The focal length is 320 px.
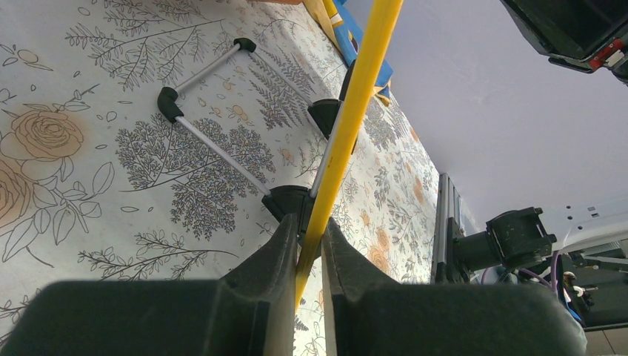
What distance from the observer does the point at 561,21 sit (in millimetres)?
216

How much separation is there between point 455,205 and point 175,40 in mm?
704

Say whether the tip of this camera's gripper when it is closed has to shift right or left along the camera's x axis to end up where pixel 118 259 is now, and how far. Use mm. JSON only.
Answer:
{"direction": "left", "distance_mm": 98}

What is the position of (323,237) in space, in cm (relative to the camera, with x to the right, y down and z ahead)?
(0.3, 2.0, 11.3)

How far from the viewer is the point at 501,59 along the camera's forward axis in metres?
0.701

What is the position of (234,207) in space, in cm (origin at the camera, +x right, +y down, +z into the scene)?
(-6.0, 1.9, 23.5)

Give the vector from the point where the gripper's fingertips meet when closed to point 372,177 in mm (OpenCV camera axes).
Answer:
(85, -24, 311)

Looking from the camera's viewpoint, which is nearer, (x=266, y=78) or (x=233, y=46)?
(x=233, y=46)

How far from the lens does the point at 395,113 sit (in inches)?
28.52

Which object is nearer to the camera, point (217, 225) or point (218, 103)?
point (217, 225)

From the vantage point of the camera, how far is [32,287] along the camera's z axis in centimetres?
13.0

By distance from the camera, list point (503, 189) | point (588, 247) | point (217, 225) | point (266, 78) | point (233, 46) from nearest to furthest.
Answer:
point (217, 225), point (233, 46), point (266, 78), point (588, 247), point (503, 189)

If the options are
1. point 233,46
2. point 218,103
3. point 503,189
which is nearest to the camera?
point 218,103

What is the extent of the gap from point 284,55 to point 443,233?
1.374 feet

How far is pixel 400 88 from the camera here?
2.602ft

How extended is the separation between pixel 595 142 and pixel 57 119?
93.0 centimetres

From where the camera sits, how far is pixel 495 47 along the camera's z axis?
0.697 m

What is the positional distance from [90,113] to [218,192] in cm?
9.0

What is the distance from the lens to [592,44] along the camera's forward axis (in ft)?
0.702

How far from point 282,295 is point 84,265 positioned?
128 millimetres

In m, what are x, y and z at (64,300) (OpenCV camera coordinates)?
(-0.026, 0.012, 0.032)

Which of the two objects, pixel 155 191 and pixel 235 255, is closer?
pixel 155 191

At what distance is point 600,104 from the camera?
0.672 metres

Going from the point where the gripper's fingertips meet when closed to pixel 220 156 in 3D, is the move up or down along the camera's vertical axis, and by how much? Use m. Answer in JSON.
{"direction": "up", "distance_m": 0.038}

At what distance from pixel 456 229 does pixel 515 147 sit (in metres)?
0.299

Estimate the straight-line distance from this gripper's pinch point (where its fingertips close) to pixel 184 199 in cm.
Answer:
9.9

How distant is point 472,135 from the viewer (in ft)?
2.569
